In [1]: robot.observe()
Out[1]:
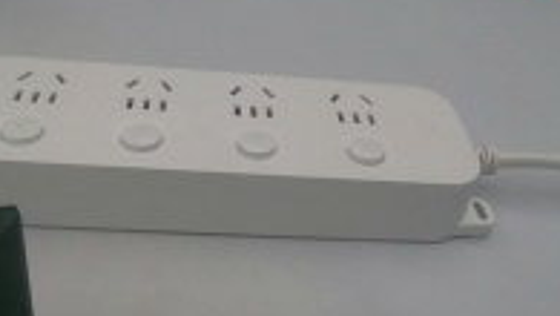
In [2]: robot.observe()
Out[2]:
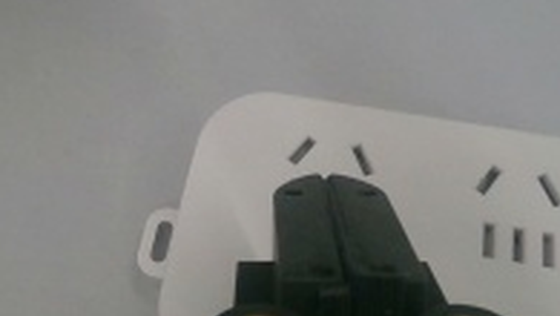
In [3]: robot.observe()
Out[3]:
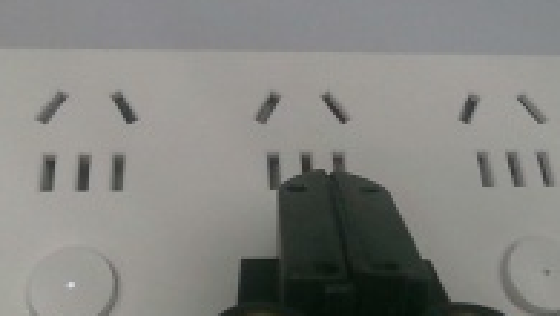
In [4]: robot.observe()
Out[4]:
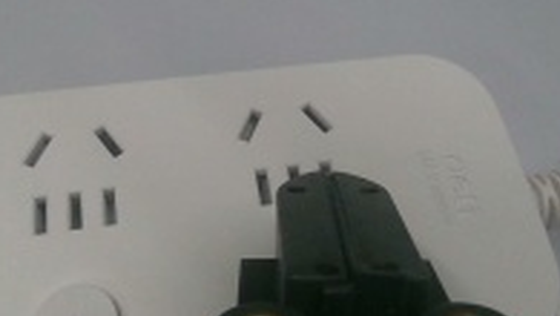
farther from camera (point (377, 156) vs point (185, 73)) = point (185, 73)
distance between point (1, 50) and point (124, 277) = 94 millimetres
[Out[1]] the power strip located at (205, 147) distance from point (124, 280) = 55 millimetres
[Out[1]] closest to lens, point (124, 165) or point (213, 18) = point (124, 165)
